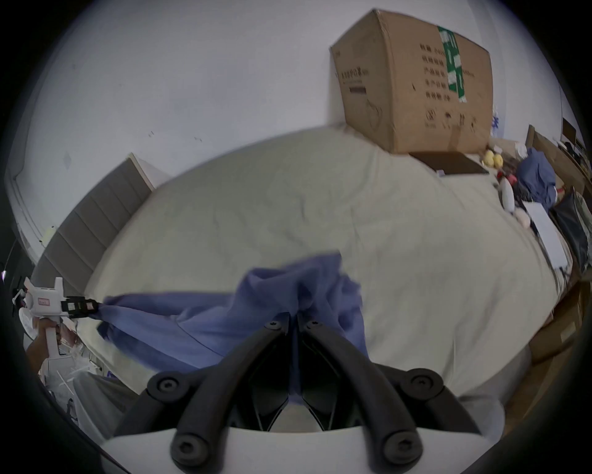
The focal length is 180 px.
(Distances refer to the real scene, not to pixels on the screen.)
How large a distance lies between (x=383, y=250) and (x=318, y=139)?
63.2 centimetres

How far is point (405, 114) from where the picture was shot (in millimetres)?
385

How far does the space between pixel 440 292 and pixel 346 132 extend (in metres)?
0.76

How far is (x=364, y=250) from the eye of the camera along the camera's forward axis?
260 mm

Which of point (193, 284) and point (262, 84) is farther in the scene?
point (262, 84)

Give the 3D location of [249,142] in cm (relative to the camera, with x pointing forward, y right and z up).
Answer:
(96.1, -28.5, 59.0)

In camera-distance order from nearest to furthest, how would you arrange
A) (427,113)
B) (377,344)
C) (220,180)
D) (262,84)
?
(377,344)
(427,113)
(220,180)
(262,84)

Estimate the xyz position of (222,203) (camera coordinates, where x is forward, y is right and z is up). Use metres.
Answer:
(0.471, -0.210, 0.099)

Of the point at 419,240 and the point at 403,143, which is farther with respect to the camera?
the point at 403,143

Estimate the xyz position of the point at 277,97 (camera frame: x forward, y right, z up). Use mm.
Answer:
(788, -107, 791)

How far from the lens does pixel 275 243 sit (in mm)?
313

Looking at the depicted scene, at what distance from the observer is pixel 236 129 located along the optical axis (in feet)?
2.92

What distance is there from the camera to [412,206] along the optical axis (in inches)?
11.75

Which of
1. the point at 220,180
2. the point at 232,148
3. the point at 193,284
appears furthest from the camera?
the point at 232,148

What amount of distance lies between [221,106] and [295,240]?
0.99 meters

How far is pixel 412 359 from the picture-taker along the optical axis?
138mm

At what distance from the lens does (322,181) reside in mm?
421

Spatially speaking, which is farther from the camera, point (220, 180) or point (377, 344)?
point (220, 180)

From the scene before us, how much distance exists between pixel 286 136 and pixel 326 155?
47.3 centimetres

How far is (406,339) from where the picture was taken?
157mm

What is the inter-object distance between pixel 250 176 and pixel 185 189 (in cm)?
37.6

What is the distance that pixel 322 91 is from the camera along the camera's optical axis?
779 mm

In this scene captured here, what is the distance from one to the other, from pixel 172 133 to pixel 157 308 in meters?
1.11
